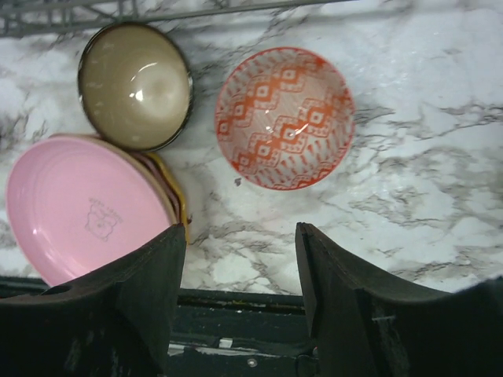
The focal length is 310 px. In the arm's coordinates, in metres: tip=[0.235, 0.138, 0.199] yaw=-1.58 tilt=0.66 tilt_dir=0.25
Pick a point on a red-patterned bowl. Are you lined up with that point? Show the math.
Red-patterned bowl: at (285, 125)
Spot straight below the gripper: (278, 176)
Error right in the picture ~ 0.003 m
Error up in the picture ~ 0.045 m
Picture right, in the arm's axes = (cos(yaw), sin(yaw)) = (cos(-1.58), sin(-1.58)) = (-0.009, -1.000)
Picture up, in the arm's axes = (-sin(yaw), cos(yaw)) = (1.000, -0.009)
Move = error right * picture right + error up * picture up = 0.003 * (-0.009, -1.000) + 0.045 * (1.000, -0.009) = (0.045, -0.003) m
Goal = tip + move = (0.235, 0.138) + (0.045, -0.003) = (0.280, 0.135) m
Length of the move = sqrt(0.045**2 + (-0.003)**2) = 0.045 m
Lined up (within 0.02 m)? 0.045 >= 0.02, so no
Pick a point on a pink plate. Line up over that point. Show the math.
Pink plate: at (82, 208)
Spot straight below the gripper: (278, 176)
Error right in the picture ~ -0.215 m
Error up in the picture ~ -0.039 m
Picture right, in the arm's axes = (cos(yaw), sin(yaw)) = (cos(-1.58), sin(-1.58)) = (-0.009, -1.000)
Picture up, in the arm's axes = (-sin(yaw), cos(yaw)) = (1.000, -0.009)
Move = error right * picture right + error up * picture up = -0.215 * (-0.009, -1.000) + (-0.039) * (1.000, -0.009) = (-0.037, 0.215) m
Goal = tip + move = (0.235, 0.138) + (-0.037, 0.215) = (0.198, 0.353) m
Length of the move = sqrt((-0.037)**2 + 0.215**2) = 0.218 m
Lined up already (within 0.02 m)? 0.218 >= 0.02, so no
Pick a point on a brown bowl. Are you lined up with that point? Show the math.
Brown bowl: at (135, 78)
Spot straight below the gripper: (278, 176)
Error right in the picture ~ -0.150 m
Error up in the picture ~ 0.096 m
Picture right, in the arm's axes = (cos(yaw), sin(yaw)) = (cos(-1.58), sin(-1.58)) = (-0.009, -1.000)
Picture up, in the arm's axes = (-sin(yaw), cos(yaw)) = (1.000, -0.009)
Move = error right * picture right + error up * picture up = -0.150 * (-0.009, -1.000) + 0.096 * (1.000, -0.009) = (0.097, 0.149) m
Goal = tip + move = (0.235, 0.138) + (0.097, 0.149) = (0.332, 0.287) m
Length of the move = sqrt(0.097**2 + 0.149**2) = 0.178 m
Lined up (within 0.02 m)? 0.178 >= 0.02, so no
